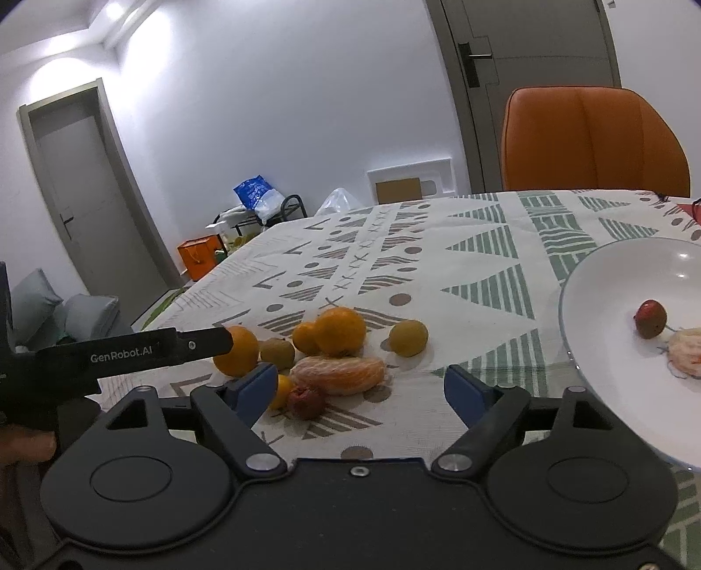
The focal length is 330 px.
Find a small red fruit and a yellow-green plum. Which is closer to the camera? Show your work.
Small red fruit: at (306, 401), depth ≈ 19.4 cm
Yellow-green plum: at (408, 336), depth ≈ 21.8 cm
Compare the depths: 19.4 < 21.8
Closer: small red fruit
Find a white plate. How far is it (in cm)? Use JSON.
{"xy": [614, 281], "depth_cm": 18.3}
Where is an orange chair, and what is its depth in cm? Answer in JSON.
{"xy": [592, 140], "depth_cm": 52.5}
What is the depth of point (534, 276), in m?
0.251
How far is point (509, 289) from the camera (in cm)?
24.7
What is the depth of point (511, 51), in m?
1.085
